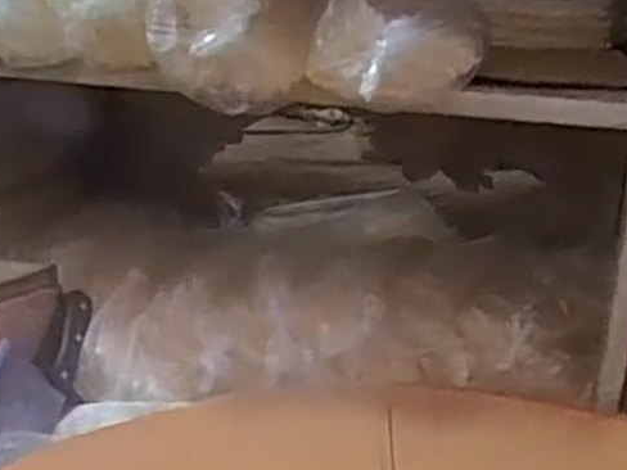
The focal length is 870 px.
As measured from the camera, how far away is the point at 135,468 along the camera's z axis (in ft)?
2.709

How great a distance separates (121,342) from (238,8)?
389 mm

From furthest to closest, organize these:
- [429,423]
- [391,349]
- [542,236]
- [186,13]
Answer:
[542,236]
[391,349]
[429,423]
[186,13]

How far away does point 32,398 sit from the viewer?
34.72 inches

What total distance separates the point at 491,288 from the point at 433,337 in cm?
11.0

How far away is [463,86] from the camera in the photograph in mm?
815

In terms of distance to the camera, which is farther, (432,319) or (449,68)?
(432,319)

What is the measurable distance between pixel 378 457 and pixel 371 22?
0.411m

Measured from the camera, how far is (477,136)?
1.261 meters

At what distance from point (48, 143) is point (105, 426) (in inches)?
21.09

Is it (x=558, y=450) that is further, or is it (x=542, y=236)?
(x=542, y=236)

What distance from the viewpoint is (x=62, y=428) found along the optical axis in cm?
88.6

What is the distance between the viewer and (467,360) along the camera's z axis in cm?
100.9

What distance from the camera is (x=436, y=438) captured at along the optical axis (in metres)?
0.874

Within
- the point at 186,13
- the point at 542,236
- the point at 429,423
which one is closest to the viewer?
the point at 186,13

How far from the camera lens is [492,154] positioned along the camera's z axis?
49.30 inches

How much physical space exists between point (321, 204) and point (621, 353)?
562 millimetres

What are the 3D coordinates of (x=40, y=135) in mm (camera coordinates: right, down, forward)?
(-390, -143, 1250)

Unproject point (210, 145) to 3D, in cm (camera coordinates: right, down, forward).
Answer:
(-15.5, -13.4, 130.4)

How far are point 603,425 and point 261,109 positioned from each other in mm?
467

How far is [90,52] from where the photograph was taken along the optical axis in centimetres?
83.1

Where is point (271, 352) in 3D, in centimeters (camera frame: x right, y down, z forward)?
(-4.6, 13.1, 97.5)

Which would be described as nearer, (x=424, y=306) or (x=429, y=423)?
(x=429, y=423)
